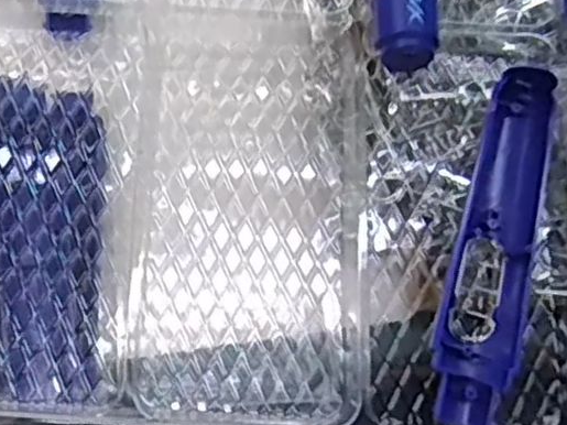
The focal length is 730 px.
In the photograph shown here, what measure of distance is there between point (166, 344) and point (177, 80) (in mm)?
134

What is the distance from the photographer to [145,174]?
36.2 centimetres

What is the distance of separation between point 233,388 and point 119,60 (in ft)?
0.57

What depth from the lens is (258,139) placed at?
1.222 feet

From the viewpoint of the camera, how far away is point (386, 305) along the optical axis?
0.37 meters

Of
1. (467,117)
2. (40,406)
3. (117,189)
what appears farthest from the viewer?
(467,117)

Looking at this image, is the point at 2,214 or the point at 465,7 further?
the point at 465,7

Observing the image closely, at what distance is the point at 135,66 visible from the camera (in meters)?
0.37

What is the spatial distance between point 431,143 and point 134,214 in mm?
160

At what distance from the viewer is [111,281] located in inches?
13.71

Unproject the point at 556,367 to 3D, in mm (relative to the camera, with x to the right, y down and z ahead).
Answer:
(127, 72, 371)

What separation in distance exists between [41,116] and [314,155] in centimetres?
14.0

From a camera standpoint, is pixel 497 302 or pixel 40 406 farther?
pixel 497 302

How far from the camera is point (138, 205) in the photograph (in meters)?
0.36

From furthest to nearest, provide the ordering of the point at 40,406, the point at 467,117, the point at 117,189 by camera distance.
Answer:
the point at 467,117, the point at 117,189, the point at 40,406

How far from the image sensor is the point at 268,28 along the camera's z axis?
1.261ft

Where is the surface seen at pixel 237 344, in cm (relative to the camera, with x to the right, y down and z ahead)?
(-2.3, 6.2, 34.9)

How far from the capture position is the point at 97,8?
0.38 meters

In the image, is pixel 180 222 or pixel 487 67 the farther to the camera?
pixel 487 67

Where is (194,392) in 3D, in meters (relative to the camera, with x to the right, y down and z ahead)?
(-0.042, 0.082, 0.339)

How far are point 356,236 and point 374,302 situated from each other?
0.03 metres

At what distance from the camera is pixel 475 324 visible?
0.37m

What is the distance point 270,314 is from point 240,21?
15.4cm
